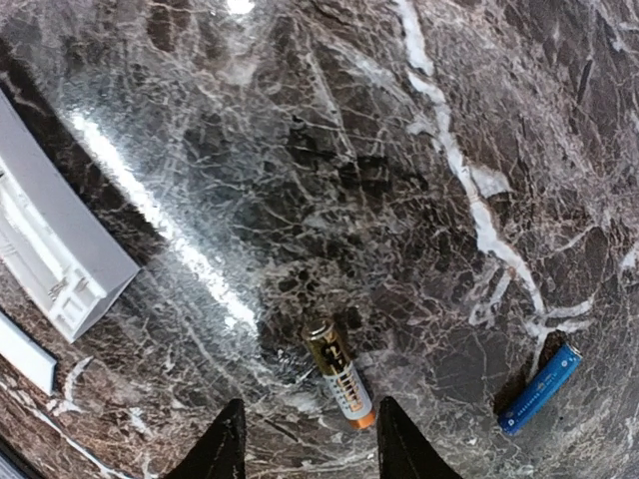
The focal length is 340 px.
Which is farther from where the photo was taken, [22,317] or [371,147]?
[22,317]

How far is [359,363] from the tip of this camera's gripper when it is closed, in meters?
0.024

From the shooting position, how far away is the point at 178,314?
106 millimetres

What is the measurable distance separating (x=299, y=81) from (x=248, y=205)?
0.036 m

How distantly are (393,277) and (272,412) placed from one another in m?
0.069

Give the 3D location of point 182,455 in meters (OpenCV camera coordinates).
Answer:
(-0.060, 0.101, 0.131)

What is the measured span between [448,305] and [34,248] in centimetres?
13.6

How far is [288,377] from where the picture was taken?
11.1cm

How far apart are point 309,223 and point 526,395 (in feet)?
0.346

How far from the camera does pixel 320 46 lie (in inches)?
3.13

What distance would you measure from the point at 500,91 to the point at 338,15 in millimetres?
49

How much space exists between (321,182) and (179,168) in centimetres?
4.1

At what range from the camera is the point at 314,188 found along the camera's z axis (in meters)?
0.091

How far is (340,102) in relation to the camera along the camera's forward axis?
8.4 centimetres

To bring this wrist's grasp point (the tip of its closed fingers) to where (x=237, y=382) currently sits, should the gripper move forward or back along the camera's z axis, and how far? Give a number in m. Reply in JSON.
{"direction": "forward", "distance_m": 0.020}

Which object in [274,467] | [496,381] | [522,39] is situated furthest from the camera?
[274,467]

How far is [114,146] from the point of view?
0.090m

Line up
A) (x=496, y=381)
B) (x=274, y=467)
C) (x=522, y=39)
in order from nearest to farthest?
1. (x=522, y=39)
2. (x=496, y=381)
3. (x=274, y=467)

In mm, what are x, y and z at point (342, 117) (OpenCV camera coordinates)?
(9, -32, 85)

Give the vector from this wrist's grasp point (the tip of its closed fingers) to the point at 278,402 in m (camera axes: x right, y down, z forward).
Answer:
(-0.012, 0.007, 0.021)

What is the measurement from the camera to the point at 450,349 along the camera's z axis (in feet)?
0.341

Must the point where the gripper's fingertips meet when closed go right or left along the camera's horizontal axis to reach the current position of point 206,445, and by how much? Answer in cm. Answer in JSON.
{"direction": "left", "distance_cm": 2.4}

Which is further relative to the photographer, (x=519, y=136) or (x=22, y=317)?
(x=22, y=317)

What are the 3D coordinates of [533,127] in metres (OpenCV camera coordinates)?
(0.065, -0.033, 0.081)

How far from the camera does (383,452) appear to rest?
0.083 meters

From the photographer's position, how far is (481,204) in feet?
0.292

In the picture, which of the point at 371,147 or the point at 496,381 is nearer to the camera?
the point at 371,147
